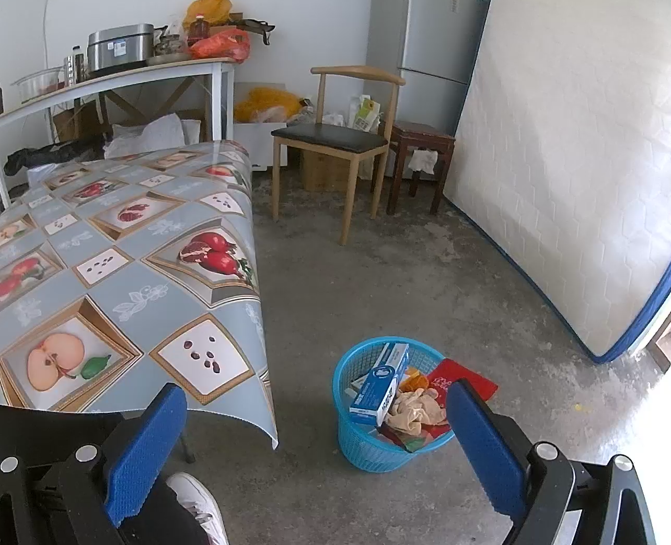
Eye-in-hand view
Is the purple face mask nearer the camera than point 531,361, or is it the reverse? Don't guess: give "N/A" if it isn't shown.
N/A
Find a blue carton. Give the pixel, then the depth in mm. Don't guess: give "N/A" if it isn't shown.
380,385, 505 millimeters
